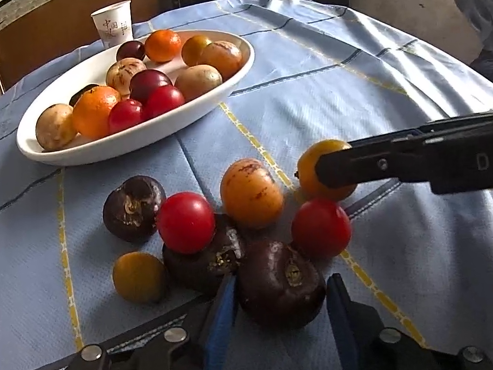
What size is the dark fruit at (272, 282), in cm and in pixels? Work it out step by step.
Actual size ≈ 3.9 cm
Edge pixels: (242, 259), (315, 315)
Apparent size = √((315 − 242)² + (315 − 259)²) = 92 px
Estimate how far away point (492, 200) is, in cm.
16.6
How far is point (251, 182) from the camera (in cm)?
14.0
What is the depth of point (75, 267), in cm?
14.2
